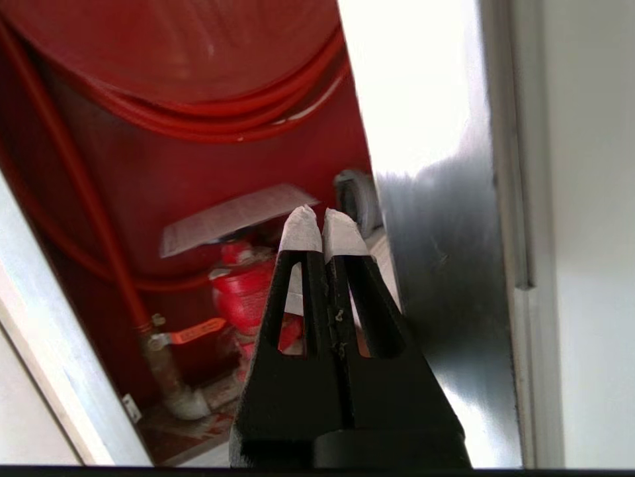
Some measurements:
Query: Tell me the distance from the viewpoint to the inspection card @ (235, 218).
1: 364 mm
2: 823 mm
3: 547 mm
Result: 3
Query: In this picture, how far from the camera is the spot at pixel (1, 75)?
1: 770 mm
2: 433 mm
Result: 2
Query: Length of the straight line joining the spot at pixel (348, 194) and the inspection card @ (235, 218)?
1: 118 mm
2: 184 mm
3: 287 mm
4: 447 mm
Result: 2
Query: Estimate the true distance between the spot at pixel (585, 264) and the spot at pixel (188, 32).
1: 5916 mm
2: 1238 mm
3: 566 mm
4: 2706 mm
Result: 3
